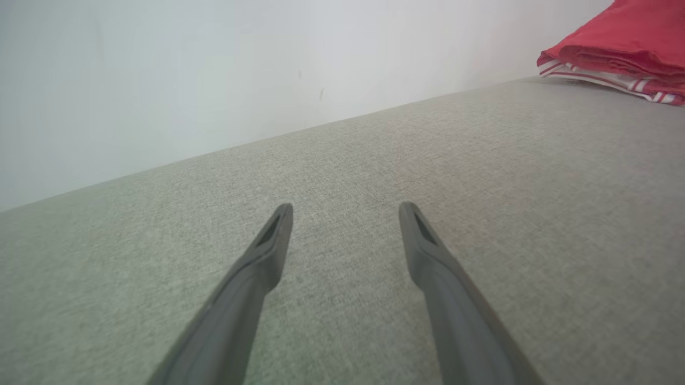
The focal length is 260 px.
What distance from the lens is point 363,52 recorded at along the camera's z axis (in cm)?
45.4

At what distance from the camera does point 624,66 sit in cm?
30.0

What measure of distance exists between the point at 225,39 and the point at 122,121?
181mm

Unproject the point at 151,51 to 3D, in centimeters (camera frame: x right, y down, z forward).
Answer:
(-24.6, -19.7, 32.5)

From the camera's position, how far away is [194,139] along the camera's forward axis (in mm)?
397

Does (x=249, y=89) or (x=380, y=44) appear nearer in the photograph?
(x=249, y=89)

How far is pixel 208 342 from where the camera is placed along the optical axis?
0.06 m

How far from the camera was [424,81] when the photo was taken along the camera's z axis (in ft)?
1.78

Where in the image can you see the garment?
[615, 53]

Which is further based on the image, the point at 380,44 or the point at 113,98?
the point at 380,44

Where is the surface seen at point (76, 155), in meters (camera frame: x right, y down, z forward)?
(-0.360, -0.065, 0.337)

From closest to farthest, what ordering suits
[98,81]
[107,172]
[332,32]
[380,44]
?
[98,81] < [107,172] < [332,32] < [380,44]

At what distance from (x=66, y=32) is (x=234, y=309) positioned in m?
0.43

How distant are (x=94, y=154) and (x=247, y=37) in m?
0.27

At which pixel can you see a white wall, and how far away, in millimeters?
(213, 64), 363 millimeters

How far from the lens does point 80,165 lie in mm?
344

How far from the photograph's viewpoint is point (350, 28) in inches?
16.73

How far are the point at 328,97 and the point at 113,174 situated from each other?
35.5 cm

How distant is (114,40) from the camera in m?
0.30
